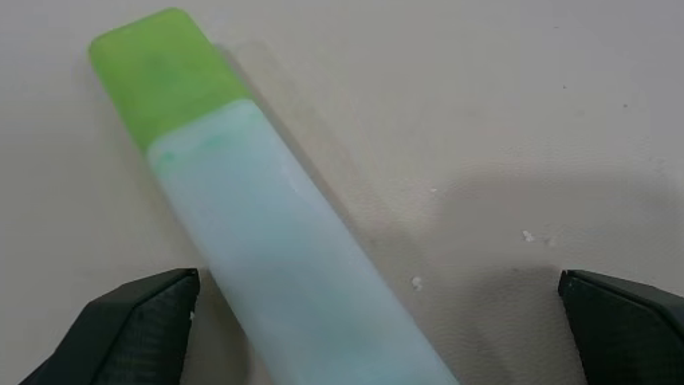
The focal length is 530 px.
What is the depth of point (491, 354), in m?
0.097
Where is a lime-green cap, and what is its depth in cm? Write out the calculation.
Pixel: (169, 75)
Opposite edges: (112, 98), (215, 46)
Apparent span = sqrt((215 - 112)^2 + (98 - 46)^2) = 115 px
True span ≈ 2.4 cm
Distance from the camera = focal length * true span / apparent span = 530 * 2.4 / 115 = 11.1 cm
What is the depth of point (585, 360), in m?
0.088
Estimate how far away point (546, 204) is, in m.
0.111
